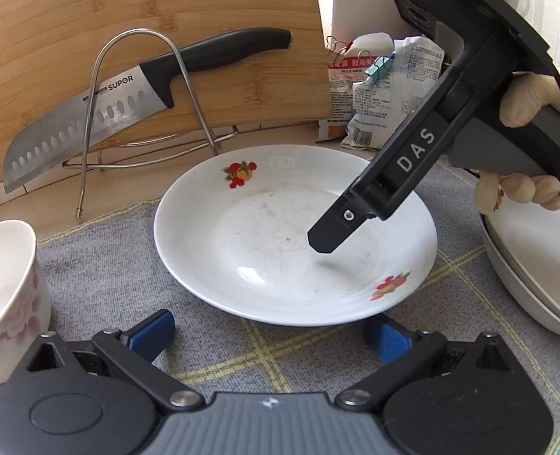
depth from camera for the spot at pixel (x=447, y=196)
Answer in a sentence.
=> From where the picture was taken, the spot at pixel (x=447, y=196) is about 26.5 cm away.
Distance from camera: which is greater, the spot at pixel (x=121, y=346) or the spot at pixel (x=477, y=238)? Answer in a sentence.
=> Comparing the spot at pixel (x=121, y=346) with the spot at pixel (x=477, y=238), the object at greater depth is the spot at pixel (x=477, y=238).
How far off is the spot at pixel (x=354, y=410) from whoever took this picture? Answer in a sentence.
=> The camera sees the spot at pixel (x=354, y=410) at a depth of 5.5 cm.
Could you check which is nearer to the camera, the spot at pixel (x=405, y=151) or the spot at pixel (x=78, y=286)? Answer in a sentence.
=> Measured from the camera, the closer of the spot at pixel (x=405, y=151) and the spot at pixel (x=78, y=286) is the spot at pixel (x=405, y=151).
